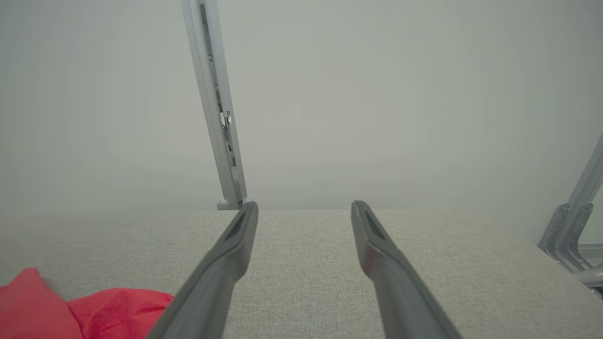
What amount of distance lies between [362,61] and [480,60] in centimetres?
27.3

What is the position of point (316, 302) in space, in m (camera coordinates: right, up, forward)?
(0.017, -0.136, 0.237)

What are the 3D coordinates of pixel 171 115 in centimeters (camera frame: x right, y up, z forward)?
(-34.3, 14.6, 61.8)

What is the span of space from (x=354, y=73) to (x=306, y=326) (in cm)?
52.8

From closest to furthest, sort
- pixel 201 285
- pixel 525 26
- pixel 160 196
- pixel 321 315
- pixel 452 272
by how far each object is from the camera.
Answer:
pixel 201 285 < pixel 321 315 < pixel 452 272 < pixel 525 26 < pixel 160 196

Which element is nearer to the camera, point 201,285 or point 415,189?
point 201,285

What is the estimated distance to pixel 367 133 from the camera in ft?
2.008

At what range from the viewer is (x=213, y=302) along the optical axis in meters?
0.064

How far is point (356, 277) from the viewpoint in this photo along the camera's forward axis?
0.872 ft

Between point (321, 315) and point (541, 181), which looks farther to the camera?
point (541, 181)

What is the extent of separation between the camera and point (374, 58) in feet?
1.781

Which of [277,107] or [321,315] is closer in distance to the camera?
[321,315]

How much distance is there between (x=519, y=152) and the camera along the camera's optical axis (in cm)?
59.9

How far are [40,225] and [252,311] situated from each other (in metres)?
0.468

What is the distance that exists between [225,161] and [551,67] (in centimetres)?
85.4

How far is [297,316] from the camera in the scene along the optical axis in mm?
223

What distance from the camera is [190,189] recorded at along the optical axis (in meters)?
0.704

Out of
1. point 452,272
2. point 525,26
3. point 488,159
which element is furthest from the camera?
point 488,159

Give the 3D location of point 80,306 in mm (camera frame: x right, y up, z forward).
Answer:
(-208, -130, 210)

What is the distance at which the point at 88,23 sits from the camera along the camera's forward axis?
0.534m

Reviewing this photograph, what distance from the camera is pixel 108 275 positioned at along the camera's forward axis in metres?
0.276

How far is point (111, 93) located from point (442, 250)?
2.651ft

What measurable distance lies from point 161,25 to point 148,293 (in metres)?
0.591
